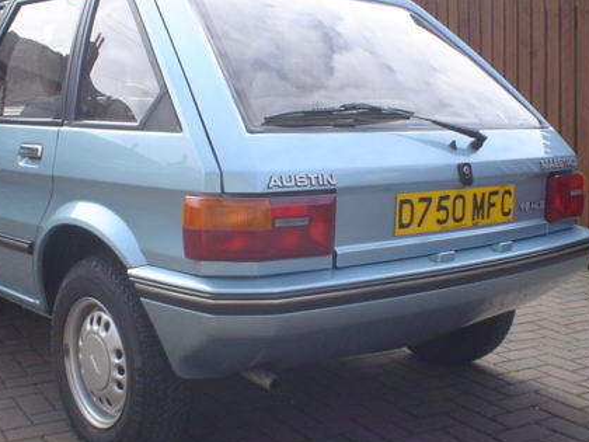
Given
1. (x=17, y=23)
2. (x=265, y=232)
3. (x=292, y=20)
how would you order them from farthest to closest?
(x=17, y=23)
(x=292, y=20)
(x=265, y=232)

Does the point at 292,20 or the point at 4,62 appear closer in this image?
the point at 292,20

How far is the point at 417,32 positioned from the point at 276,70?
3.31 feet

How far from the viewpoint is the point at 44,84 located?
11.9 feet

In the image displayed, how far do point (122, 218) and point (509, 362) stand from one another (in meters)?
2.32

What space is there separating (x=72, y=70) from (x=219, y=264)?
49.2 inches

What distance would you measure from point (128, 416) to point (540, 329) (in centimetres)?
283

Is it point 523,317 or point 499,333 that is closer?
point 499,333

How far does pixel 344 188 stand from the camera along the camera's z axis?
2.81 meters

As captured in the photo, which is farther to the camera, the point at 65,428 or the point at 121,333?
the point at 65,428

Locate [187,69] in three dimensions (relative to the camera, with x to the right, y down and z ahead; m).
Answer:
(-0.35, -0.49, 2.88)

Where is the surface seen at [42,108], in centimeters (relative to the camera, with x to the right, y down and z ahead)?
(-103, -46, 358)

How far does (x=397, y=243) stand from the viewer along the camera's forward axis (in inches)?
117

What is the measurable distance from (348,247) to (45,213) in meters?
1.27

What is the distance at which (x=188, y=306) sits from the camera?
267 cm

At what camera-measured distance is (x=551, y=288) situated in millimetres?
3654

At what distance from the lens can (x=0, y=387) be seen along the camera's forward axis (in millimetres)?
3995

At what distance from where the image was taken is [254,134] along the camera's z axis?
9.01ft

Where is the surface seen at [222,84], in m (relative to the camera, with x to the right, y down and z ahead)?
(-0.23, -0.44, 2.84)

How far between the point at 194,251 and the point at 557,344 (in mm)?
2750

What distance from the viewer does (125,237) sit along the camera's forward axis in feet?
9.70

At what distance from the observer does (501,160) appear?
331 centimetres

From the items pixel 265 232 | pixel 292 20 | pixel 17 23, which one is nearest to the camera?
pixel 265 232
